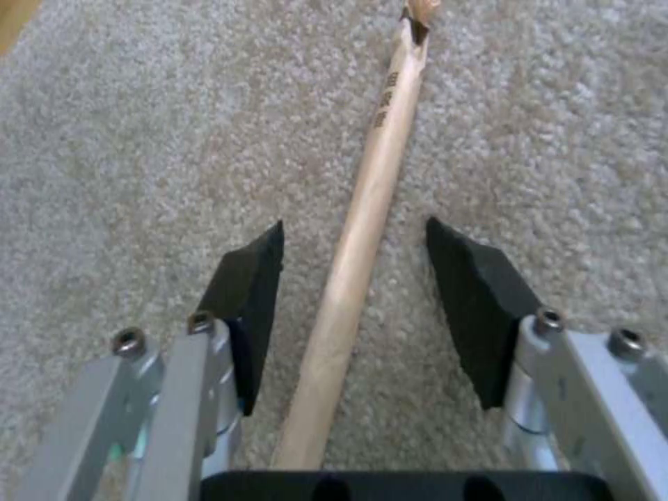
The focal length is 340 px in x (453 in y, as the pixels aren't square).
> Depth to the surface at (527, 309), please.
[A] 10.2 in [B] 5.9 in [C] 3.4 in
[C] 3.4 in
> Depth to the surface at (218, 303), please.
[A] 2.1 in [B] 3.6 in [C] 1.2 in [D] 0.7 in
[B] 3.6 in
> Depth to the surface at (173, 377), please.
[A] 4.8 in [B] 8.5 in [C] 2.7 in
[C] 2.7 in
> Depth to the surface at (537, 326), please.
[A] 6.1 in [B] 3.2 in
[B] 3.2 in
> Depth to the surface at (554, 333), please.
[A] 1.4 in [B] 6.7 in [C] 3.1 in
[C] 3.1 in
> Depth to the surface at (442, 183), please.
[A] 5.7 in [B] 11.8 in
[A] 5.7 in
